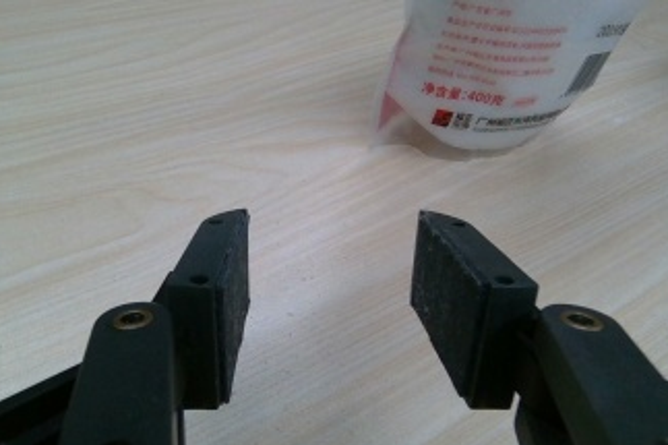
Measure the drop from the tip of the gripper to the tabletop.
The tips are 2.6 inches up.
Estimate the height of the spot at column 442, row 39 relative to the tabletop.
It's 2.3 inches up.
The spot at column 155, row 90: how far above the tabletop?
It's 0.0 inches up.
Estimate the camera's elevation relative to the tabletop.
It's 5.8 inches up.
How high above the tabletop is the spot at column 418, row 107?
Its height is 1.0 inches.
